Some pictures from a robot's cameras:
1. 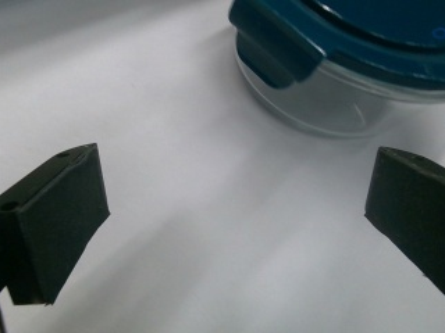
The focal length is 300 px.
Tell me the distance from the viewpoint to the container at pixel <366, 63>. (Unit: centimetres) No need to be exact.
Roughly 12 centimetres from the viewpoint.
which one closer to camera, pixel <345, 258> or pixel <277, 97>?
Pixel <345, 258> is closer to the camera.
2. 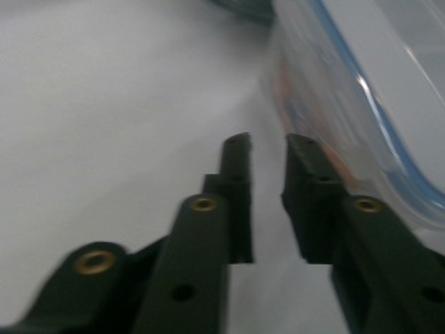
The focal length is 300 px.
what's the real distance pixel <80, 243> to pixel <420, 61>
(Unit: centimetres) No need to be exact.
It comes to 24 centimetres.
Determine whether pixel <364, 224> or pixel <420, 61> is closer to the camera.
Going with pixel <364, 224>.
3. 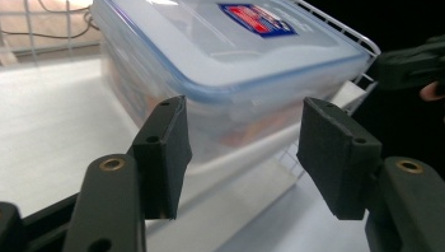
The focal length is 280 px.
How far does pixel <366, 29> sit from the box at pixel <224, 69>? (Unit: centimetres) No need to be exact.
I'd say 107 centimetres.
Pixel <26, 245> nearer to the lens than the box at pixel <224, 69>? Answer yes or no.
Yes
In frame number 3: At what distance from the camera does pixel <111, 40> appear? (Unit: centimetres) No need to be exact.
Pixel <111, 40> sits about 17 centimetres away.
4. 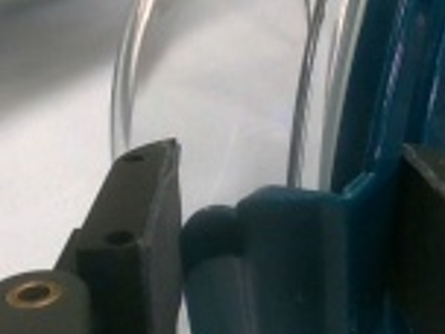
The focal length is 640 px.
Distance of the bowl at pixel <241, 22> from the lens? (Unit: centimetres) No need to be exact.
Estimated at 14 centimetres.
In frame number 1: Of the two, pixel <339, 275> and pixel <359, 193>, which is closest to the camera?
Pretty sure it's pixel <339, 275>.
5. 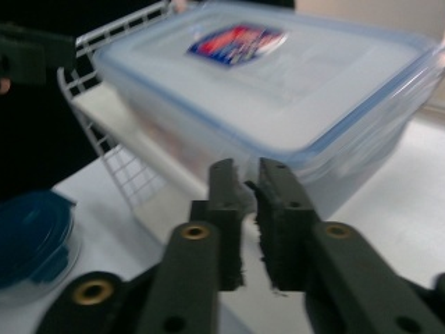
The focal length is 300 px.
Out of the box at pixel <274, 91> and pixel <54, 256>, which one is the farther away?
Pixel <54, 256> is further away.
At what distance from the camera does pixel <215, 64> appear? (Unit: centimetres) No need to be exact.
19 centimetres or so.
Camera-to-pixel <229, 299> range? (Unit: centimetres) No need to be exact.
Looks like 33 centimetres.
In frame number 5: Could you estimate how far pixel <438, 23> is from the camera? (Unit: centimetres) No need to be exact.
I'd estimate 134 centimetres.
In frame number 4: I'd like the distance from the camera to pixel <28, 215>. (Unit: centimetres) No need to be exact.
It's roughly 24 centimetres from the lens.
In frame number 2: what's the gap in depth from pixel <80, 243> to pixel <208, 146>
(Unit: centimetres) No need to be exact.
Roughly 3 centimetres farther from the camera.
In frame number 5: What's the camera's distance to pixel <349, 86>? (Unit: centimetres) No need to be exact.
That's 16 centimetres.
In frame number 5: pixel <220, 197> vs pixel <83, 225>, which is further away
Pixel <83, 225> is further away.
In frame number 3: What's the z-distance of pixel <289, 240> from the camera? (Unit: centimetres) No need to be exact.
Depth: 39 centimetres.
